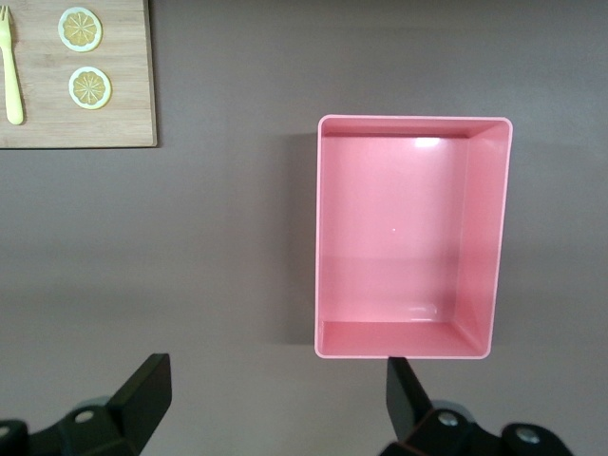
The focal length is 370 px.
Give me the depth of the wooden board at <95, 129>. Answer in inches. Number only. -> 21.3
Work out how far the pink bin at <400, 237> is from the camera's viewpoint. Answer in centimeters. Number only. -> 57.7
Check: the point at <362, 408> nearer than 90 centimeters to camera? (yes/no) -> Yes
